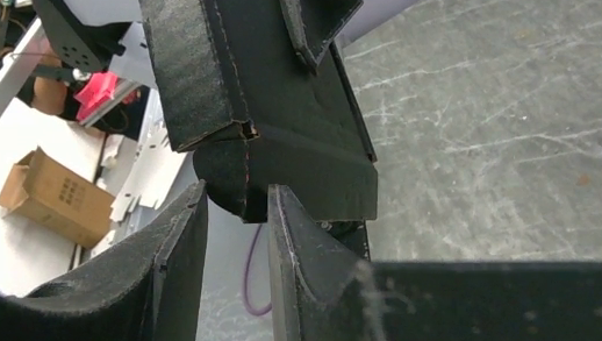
In this image, is the box near [270, 85] over 0.4 m away from the camera? Yes or no?
=> No.
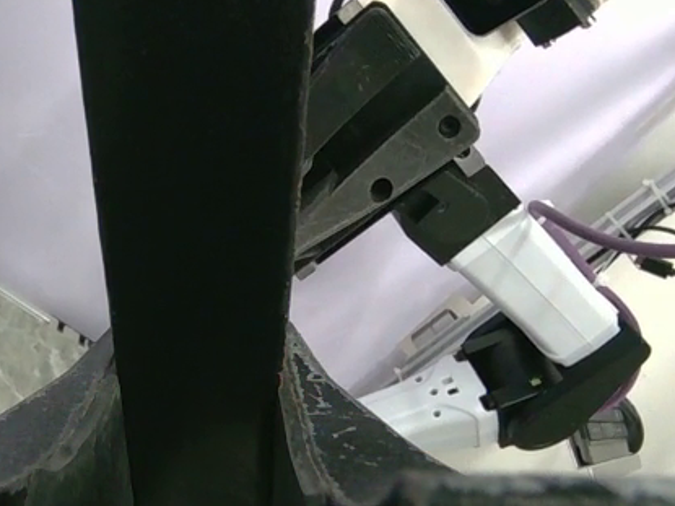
In this image, is the spot at [124, 12] over 0.032 m away from the camera? Yes or no?
=> Yes.
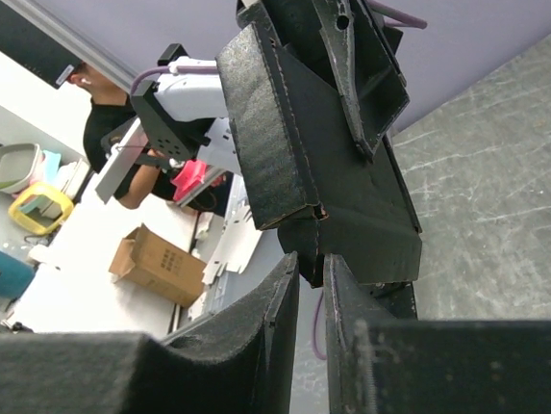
In this image, is the spot at [121, 274] over 6 m away from the camera? Yes or no?
=> No.
